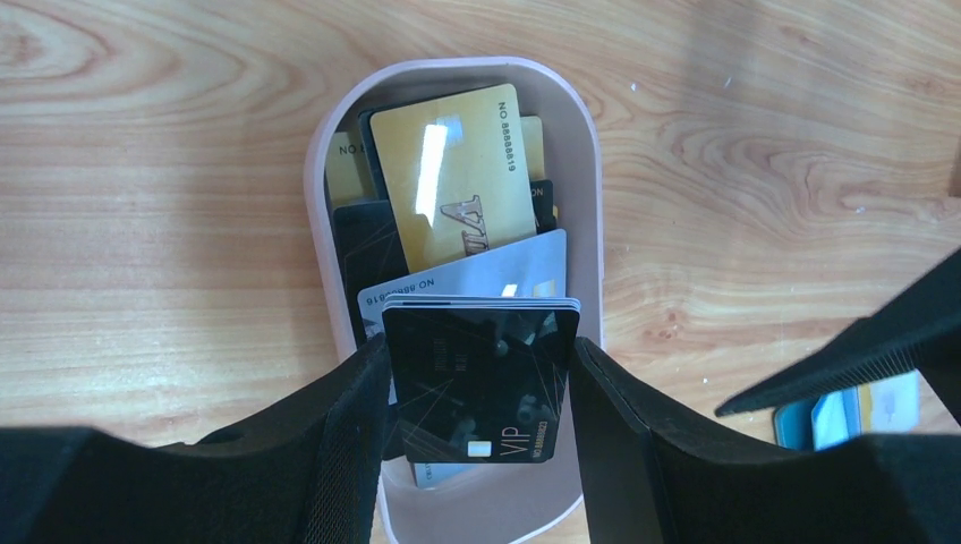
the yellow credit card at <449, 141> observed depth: 17 centimetres
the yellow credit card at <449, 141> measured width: 5 centimetres
